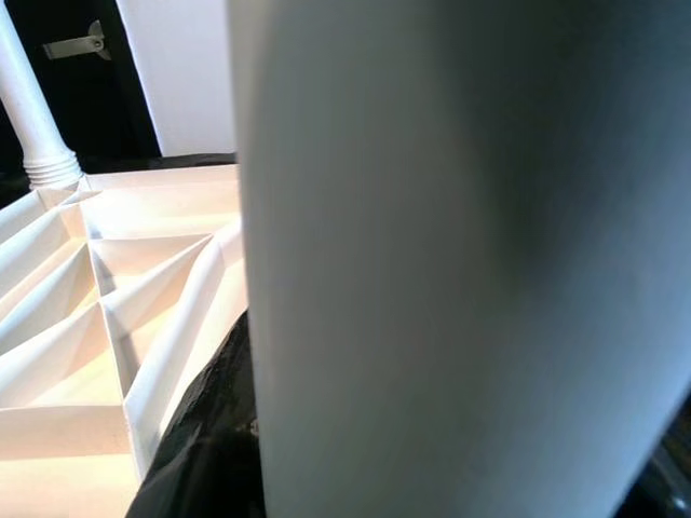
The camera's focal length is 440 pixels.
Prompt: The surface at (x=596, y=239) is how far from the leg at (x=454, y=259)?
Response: Around 0.7 inches, point to point.

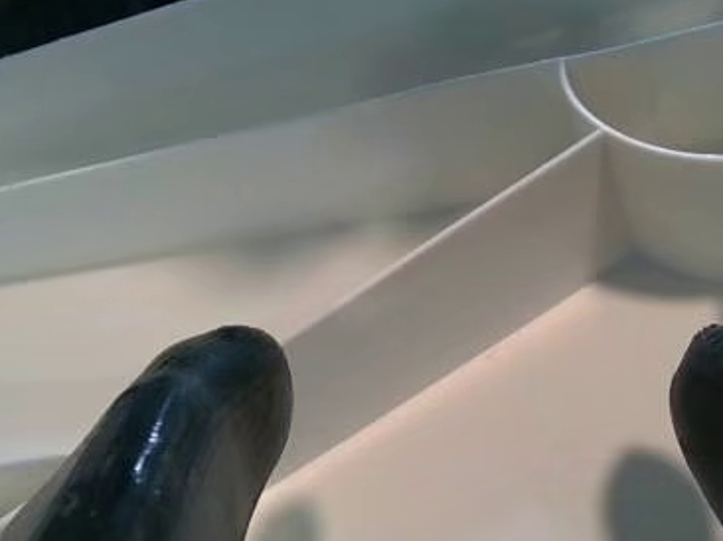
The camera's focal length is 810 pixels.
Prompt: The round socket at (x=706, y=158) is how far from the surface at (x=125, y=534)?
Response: Around 4.0 inches, point to point.

